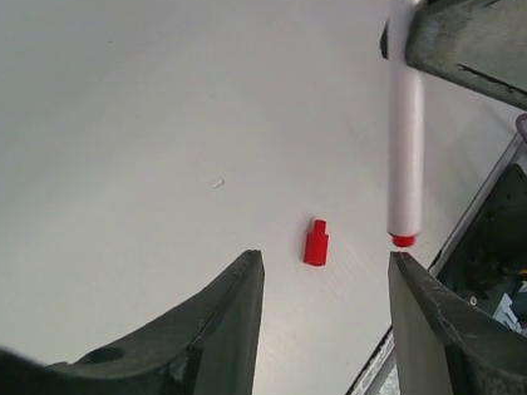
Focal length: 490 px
What's the remaining forward stroke to the red cap at <316, 248>? In inches, please. A rough figure will do. Leave out the unit.
=> 5
If the gripper were to line up with the white pen at <405, 138>, would it shift left or right?
=> right
Tell me the distance from the viewpoint to the white pen at <405, 138>. In inches, please. A rough figure will do. Leave out the unit.
=> 5
